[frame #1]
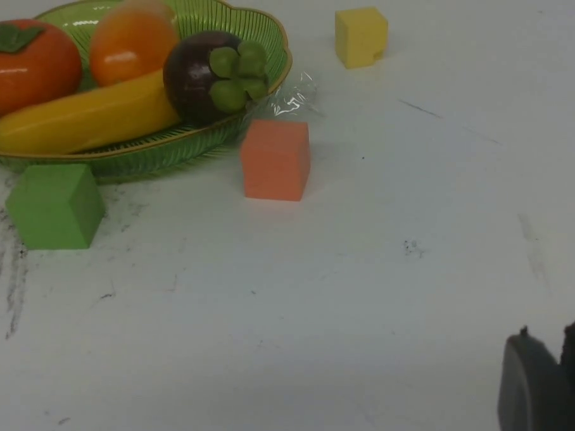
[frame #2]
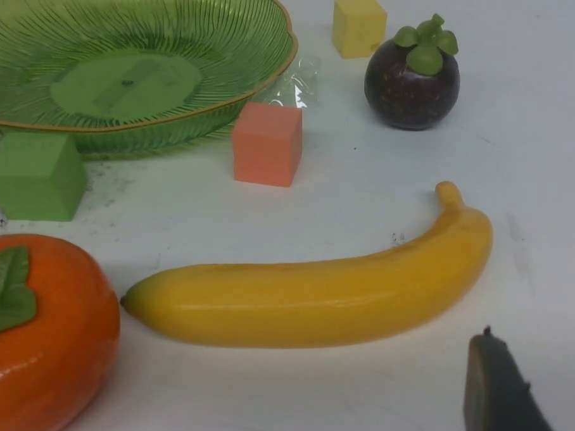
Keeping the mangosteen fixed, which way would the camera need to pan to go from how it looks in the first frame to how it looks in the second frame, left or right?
left
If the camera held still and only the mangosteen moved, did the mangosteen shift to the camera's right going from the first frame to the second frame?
yes
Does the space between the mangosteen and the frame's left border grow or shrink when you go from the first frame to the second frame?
grow
